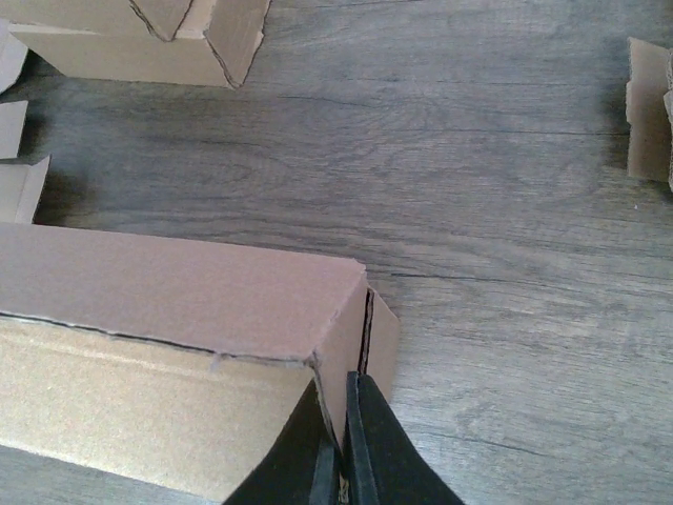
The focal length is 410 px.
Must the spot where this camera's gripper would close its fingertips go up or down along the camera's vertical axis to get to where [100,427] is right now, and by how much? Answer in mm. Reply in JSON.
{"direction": "down", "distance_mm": 34}

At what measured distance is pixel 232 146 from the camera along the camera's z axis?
0.340 meters

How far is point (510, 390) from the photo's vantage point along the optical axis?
0.858 feet

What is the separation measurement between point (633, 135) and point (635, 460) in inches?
7.80

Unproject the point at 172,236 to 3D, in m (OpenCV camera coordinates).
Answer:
(-0.131, -0.013, 0.331)

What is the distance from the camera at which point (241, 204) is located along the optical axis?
0.327 metres

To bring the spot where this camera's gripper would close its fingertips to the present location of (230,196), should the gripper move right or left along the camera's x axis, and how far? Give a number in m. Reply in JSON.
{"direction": "left", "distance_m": 0.085}

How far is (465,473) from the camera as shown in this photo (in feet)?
0.840

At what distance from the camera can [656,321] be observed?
25.5 cm

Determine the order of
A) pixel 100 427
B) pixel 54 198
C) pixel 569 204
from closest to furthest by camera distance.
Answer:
pixel 100 427 → pixel 569 204 → pixel 54 198

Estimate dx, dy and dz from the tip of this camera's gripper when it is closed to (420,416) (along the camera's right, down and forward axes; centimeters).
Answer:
(5.5, 7.3, 17.3)

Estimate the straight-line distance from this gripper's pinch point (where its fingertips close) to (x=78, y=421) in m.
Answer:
0.126

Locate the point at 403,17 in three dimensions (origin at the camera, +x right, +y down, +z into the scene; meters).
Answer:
(0.057, -0.194, 0.336)

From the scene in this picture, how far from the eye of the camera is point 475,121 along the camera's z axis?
305 mm

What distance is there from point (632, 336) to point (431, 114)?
0.203 meters

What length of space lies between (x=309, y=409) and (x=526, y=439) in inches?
9.25

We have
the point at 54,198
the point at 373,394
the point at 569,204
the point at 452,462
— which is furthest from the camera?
the point at 54,198

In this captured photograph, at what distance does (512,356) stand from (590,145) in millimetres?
157

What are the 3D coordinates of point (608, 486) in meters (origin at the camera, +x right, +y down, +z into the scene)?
(0.162, 0.139, 0.241)

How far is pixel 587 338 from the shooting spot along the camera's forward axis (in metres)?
0.260

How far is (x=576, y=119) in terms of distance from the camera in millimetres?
291

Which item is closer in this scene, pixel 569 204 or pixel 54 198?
pixel 569 204

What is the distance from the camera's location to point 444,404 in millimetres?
267

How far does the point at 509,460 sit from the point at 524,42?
0.979ft

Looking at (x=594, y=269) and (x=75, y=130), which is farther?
(x=75, y=130)
